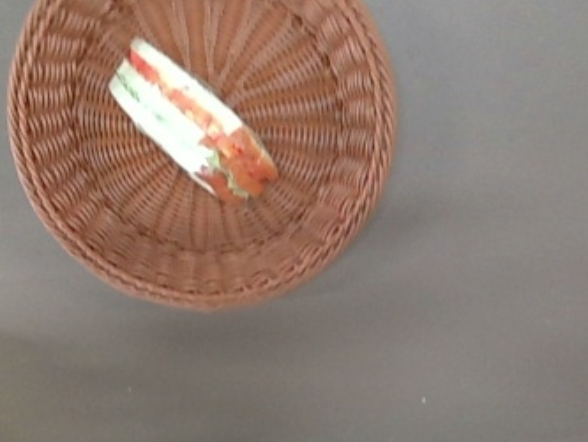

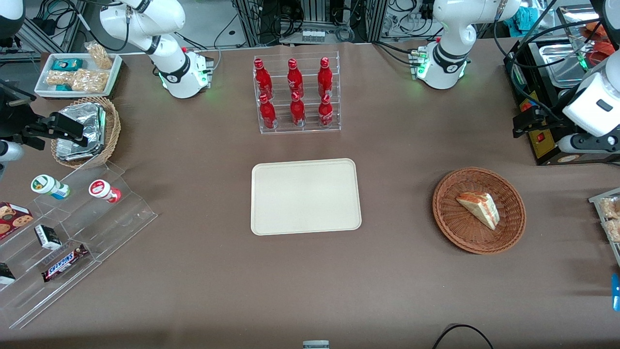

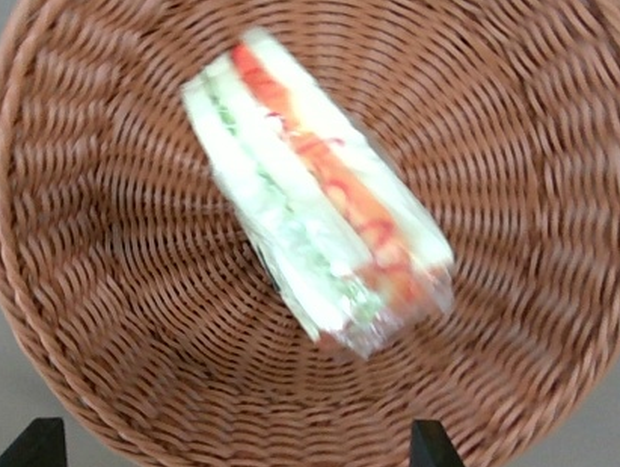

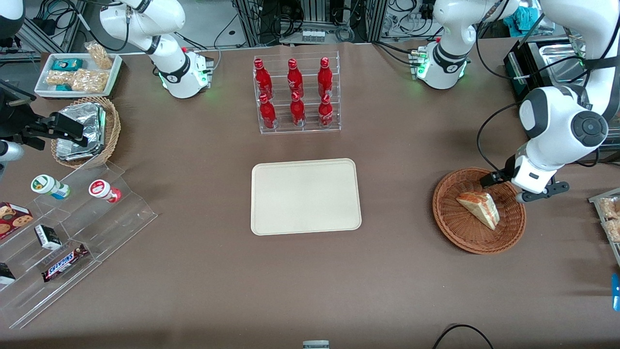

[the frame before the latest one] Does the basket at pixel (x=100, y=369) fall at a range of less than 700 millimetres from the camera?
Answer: Yes
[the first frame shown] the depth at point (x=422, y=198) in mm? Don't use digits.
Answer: Five hundred ninety-one millimetres
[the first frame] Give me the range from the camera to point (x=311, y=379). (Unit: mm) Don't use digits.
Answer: Six hundred twenty-nine millimetres
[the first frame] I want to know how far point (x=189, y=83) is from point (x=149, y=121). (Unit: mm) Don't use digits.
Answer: Forty millimetres
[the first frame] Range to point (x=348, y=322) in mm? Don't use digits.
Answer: Six hundred seventeen millimetres
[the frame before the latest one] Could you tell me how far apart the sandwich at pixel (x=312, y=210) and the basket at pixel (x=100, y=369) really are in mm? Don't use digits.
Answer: One hundred forty-two millimetres
